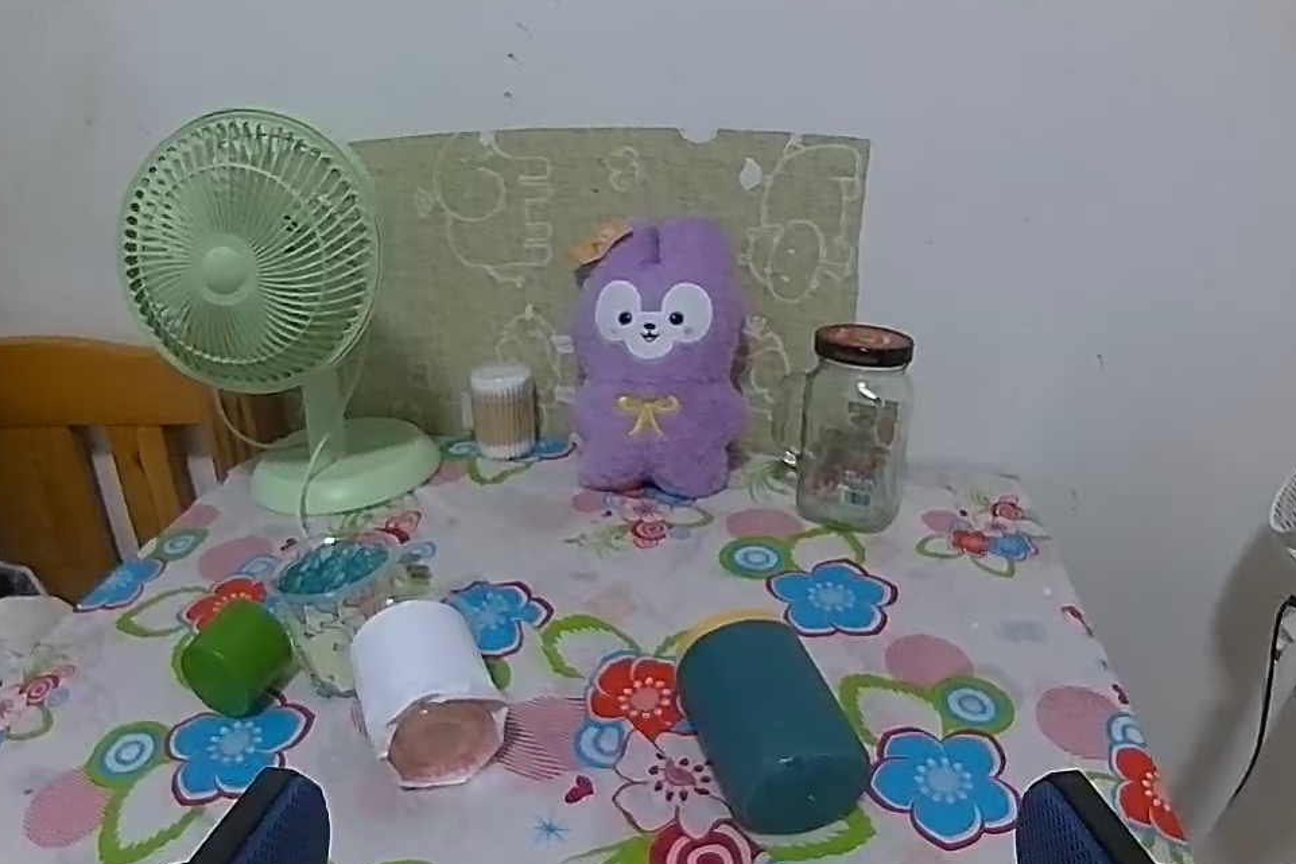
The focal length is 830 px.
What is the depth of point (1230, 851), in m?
0.963
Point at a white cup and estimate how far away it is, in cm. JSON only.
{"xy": [423, 694], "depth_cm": 35.2}
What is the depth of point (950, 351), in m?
0.690
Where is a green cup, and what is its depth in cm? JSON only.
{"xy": [235, 657], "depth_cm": 40.2}
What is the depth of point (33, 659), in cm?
44.3
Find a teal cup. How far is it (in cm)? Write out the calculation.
Location: (767, 731)
Edges: (705, 758), (835, 696)
Size in the image = sqrt((835 - 705)^2 + (758 - 696)^2) = 144 px
Real size ≈ 6.5 cm
Depth = focal length * real size / size in the image = 830 * 6.5 / 144 = 37.5 cm
